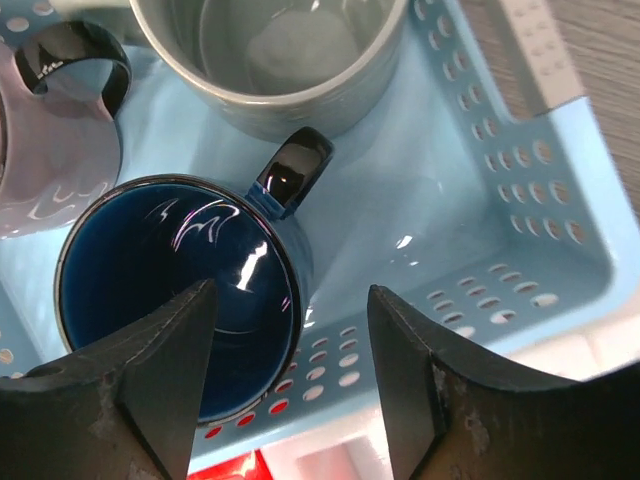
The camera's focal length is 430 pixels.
**Need the closer of the navy mug at (171,270) and the spot at (638,200) to the camera.**
the navy mug at (171,270)

**Say the depth of the spot at (358,122).**
about 21.6 centimetres

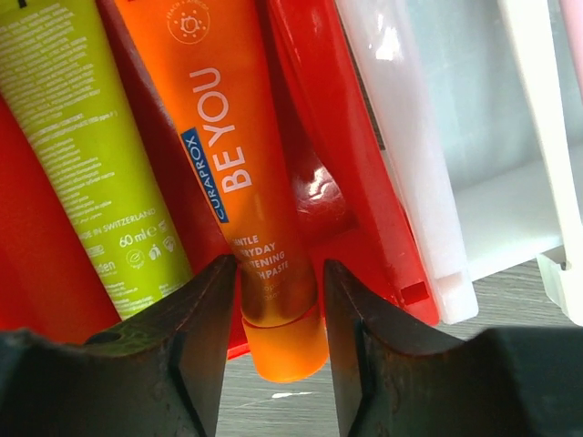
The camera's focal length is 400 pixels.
**Need the closer of the spot at (307,405) and the orange toothpaste tube at (234,164) to the camera.**
the orange toothpaste tube at (234,164)

**Say the depth of the green tube at (69,137).**
about 12.6 centimetres

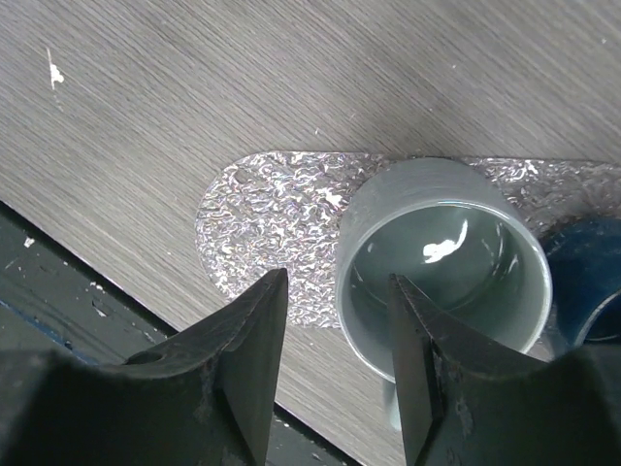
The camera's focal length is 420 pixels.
**Need the closer of the silvery glittery oval tray at (264,209) and the spot at (499,207) to the camera.**
the spot at (499,207)

**Say the depth of the grey mug at (443,257).**
about 25.0 centimetres

